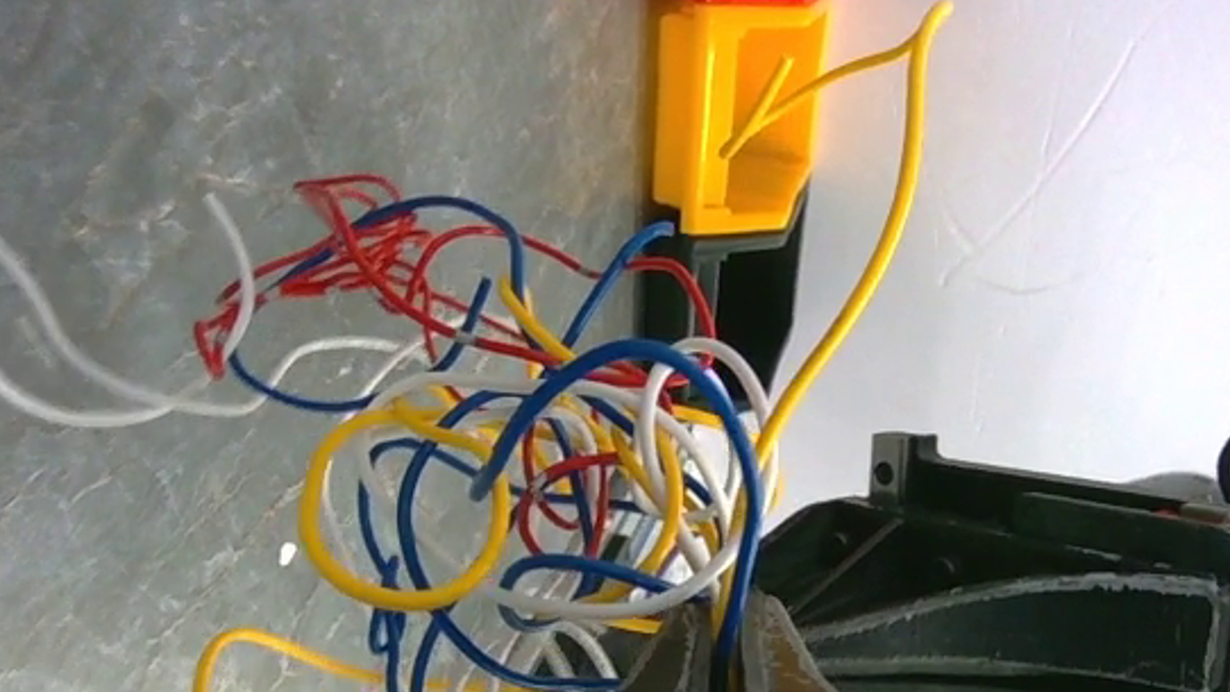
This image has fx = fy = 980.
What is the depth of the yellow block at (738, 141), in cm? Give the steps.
Real size ≈ 11.9 cm
Edge pixels: (736, 231), (743, 4)
Size in the image = √((743 - 736)² + (231 - 4)²) = 227 px
Depth = focal length · real size / size in the image = 980 · 11.9 / 227 = 51.4 cm
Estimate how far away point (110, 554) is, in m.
0.206
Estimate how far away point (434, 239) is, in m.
0.294
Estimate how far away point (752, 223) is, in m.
0.573
